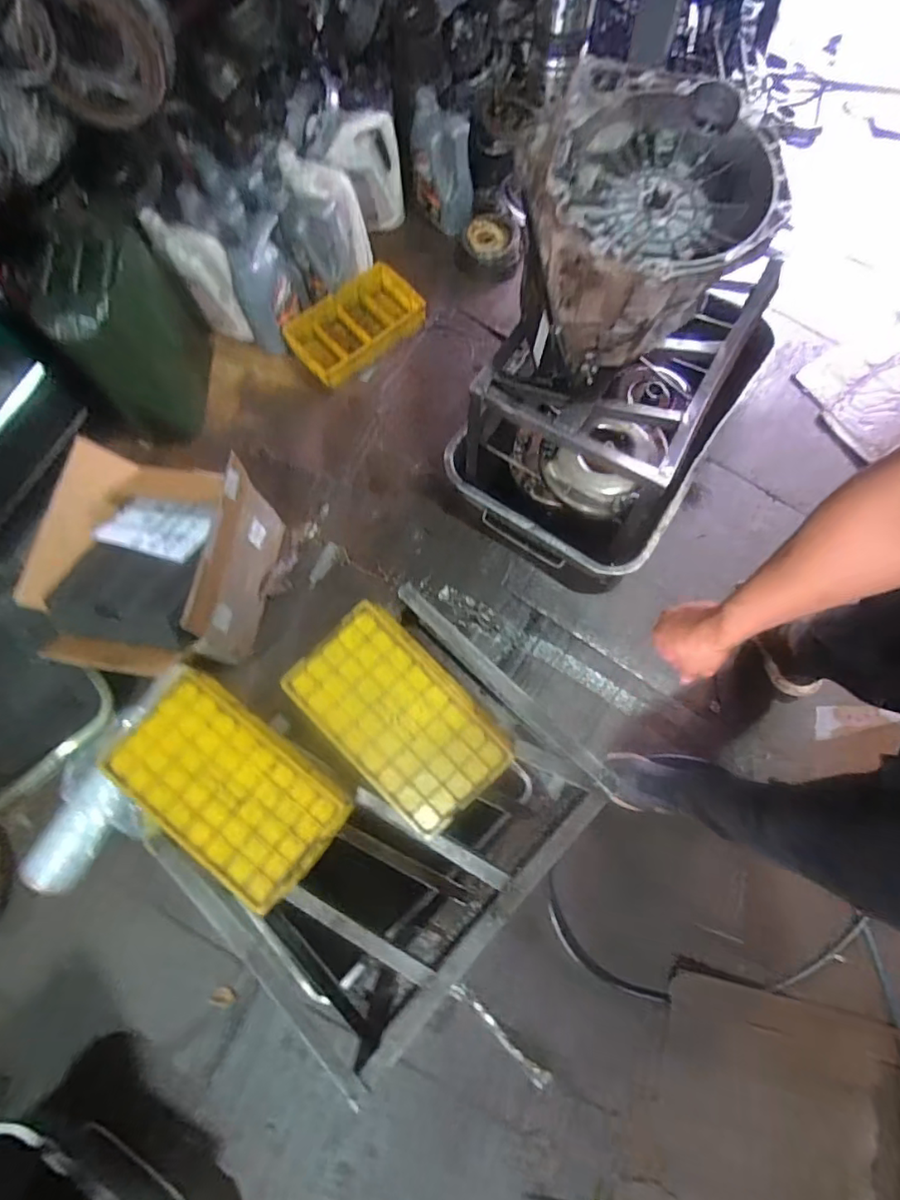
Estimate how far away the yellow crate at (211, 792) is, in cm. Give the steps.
Edges: (143, 714), (314, 865)
Actual span ≈ 35.8 cm
Span in pixels = √((314 − 143)² + (865 − 714)²) = 228 px
Focal length ≈ 560 px
Distance from the camera = focal length × actual span / span in pixels = 560 × 35.8 / 228 = 87.9 cm
